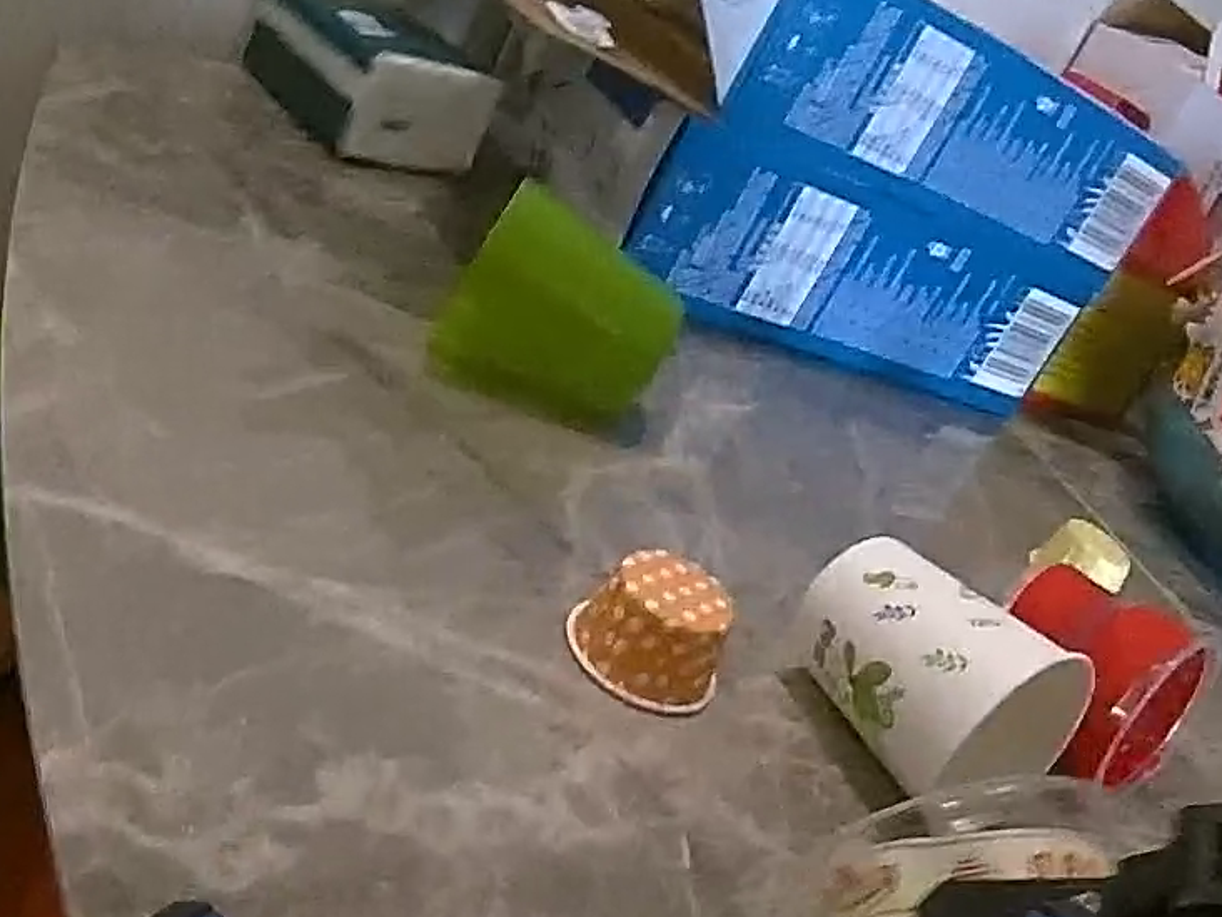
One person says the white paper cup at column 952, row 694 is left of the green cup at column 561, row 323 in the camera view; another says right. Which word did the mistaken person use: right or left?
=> Left
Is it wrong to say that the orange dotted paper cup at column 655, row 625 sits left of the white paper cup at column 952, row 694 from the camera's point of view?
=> No
